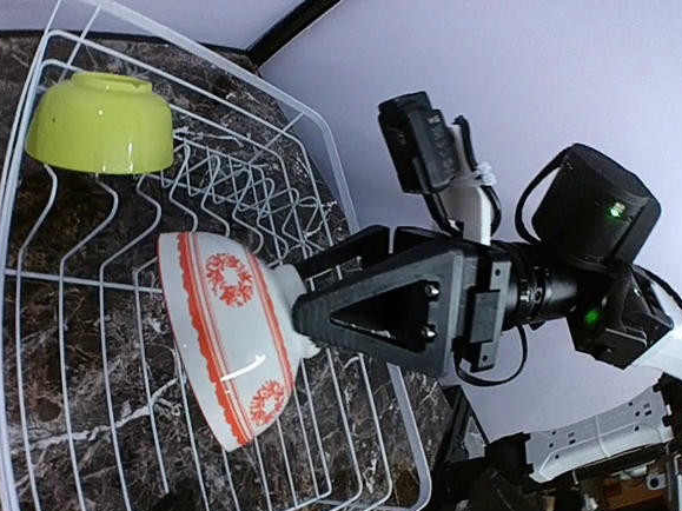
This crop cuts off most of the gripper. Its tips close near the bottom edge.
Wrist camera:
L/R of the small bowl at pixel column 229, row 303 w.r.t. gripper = left
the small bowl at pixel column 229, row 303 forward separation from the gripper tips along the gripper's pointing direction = 0.074m
